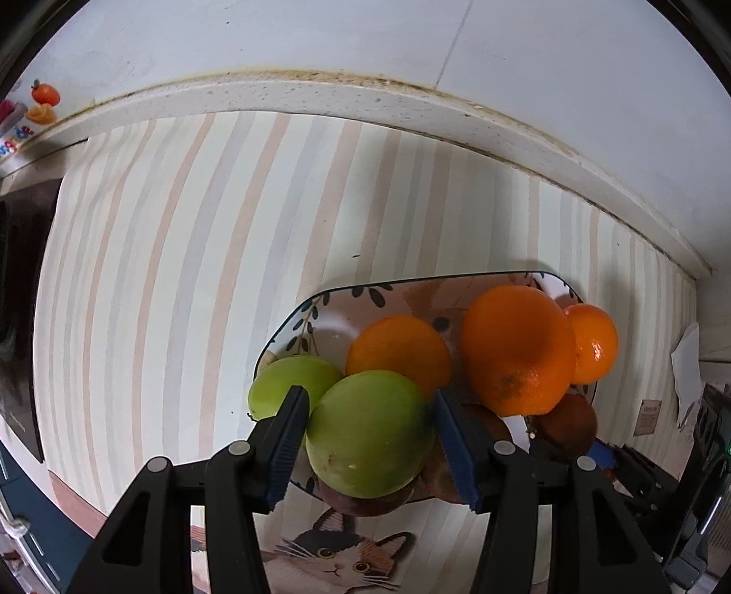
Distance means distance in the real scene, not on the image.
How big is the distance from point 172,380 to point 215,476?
18.0 cm

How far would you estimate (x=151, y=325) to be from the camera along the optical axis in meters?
0.196

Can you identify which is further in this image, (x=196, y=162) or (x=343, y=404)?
(x=196, y=162)

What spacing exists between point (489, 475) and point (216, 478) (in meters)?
0.074

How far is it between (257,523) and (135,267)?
251mm

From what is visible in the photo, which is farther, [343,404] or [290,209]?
[290,209]

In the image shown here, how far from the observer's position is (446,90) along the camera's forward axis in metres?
0.181

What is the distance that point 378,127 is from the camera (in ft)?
0.738

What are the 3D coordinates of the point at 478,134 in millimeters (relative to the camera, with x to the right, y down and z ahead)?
(96, -141, 210)

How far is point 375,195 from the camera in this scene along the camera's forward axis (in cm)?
21.9

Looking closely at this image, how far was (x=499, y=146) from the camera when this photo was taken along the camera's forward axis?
0.709 feet

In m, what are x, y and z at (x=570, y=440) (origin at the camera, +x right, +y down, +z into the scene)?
(0.136, 0.092, 0.139)

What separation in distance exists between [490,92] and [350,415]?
23.7 cm

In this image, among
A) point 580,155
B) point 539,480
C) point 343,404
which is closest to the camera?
point 539,480

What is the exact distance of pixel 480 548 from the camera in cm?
19.4

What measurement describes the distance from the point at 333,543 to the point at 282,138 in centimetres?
35.7

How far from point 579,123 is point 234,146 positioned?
0.295 meters

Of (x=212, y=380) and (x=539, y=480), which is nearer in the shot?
(x=539, y=480)

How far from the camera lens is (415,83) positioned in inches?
7.18

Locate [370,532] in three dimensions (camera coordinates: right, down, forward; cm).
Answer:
(0.4, 20.2, 19.1)

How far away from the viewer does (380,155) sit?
0.223 metres

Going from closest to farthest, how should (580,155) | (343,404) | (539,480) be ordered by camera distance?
(539,480) < (343,404) < (580,155)

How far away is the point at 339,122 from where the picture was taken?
0.223 metres
